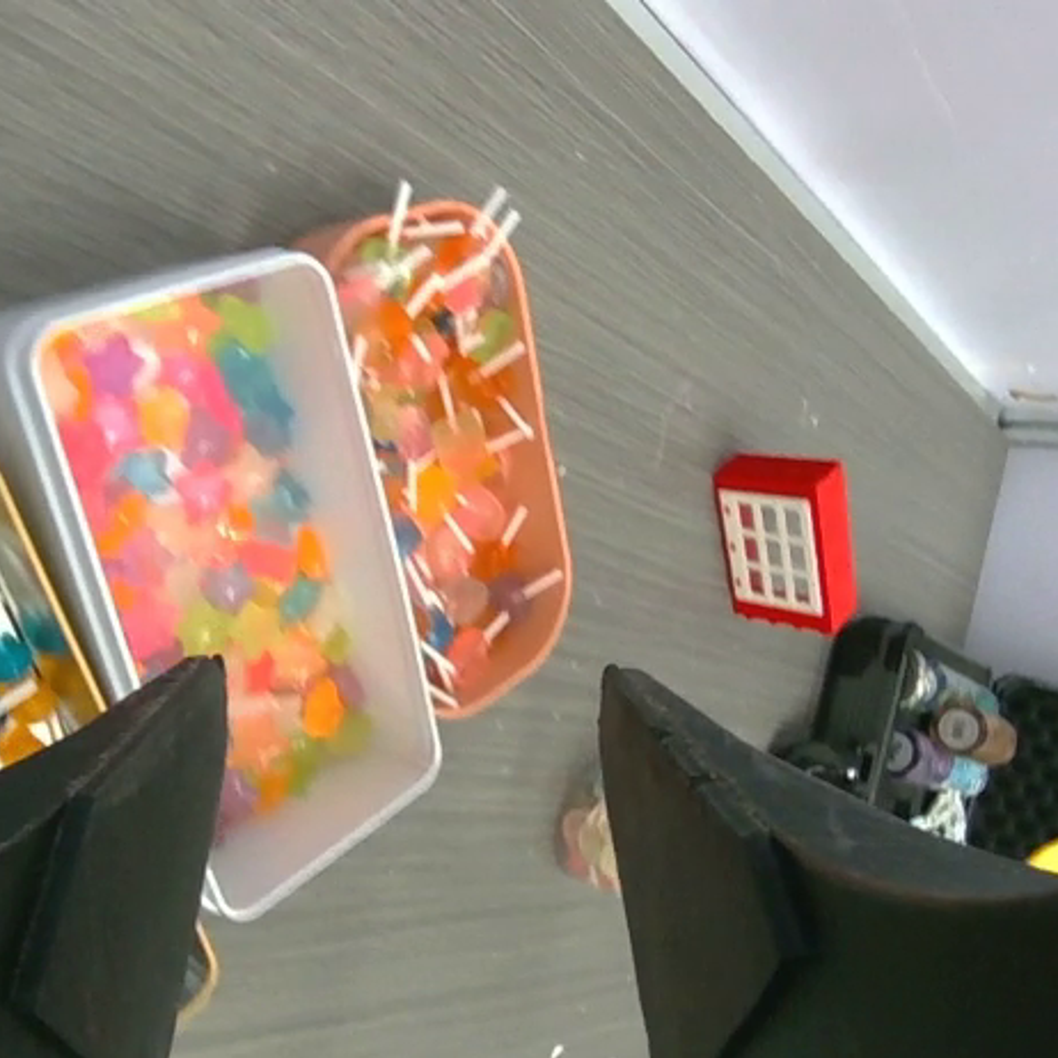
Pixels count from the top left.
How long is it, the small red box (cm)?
10.1
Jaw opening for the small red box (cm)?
6.9
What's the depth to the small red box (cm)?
54.3
